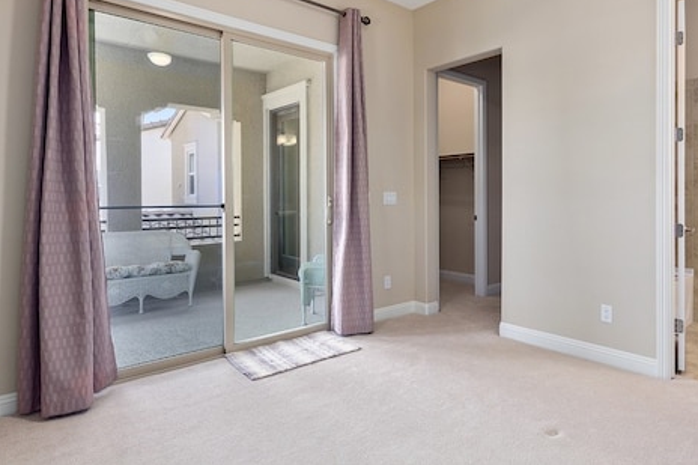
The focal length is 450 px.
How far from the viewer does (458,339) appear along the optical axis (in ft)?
11.8

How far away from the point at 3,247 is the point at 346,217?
6.97ft

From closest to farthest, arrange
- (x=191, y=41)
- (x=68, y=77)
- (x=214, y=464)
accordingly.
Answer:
1. (x=214, y=464)
2. (x=68, y=77)
3. (x=191, y=41)

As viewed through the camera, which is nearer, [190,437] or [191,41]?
[190,437]

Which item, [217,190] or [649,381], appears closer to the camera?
[649,381]

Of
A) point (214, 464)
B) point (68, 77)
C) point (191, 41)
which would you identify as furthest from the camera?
point (191, 41)

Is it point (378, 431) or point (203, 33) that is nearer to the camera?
point (378, 431)

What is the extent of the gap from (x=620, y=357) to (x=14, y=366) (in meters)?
3.53

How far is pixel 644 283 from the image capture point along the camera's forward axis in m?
2.72

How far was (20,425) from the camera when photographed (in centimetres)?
250

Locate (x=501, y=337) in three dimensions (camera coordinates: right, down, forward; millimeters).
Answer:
(1226, 831, 3570)

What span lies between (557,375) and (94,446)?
2518 mm

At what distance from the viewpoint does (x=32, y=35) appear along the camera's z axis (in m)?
2.54

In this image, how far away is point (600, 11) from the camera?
2803 millimetres

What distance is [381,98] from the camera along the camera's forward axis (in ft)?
13.3

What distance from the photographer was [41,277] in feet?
8.13

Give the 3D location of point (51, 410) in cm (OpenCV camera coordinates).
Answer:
(-148, 88, 252)

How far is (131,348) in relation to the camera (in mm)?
3140

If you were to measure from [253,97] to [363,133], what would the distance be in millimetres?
903

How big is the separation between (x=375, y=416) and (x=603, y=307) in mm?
1722

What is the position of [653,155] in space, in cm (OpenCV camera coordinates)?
(188, -47, 261)

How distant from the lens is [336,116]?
3760mm

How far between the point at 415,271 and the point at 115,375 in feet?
8.53
